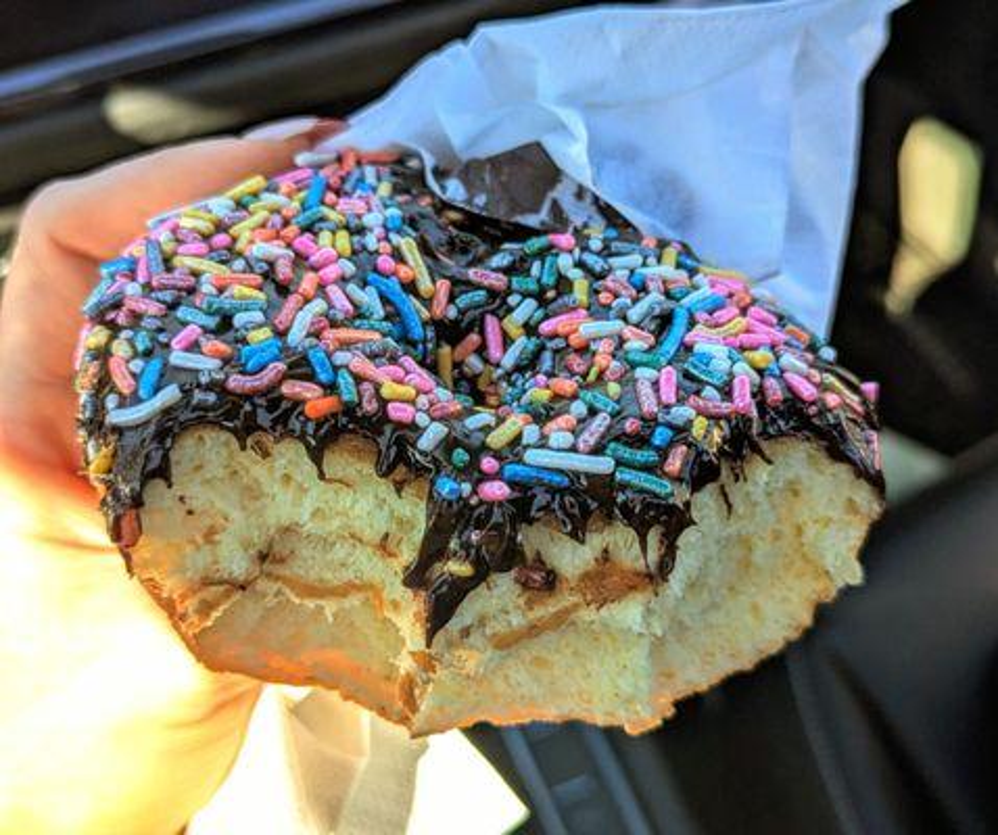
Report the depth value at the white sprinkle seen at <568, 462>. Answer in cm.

21.8 centimeters.

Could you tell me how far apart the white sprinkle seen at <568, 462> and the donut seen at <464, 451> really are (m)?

0.011 meters.

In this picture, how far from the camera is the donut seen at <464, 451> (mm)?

220 millimeters.

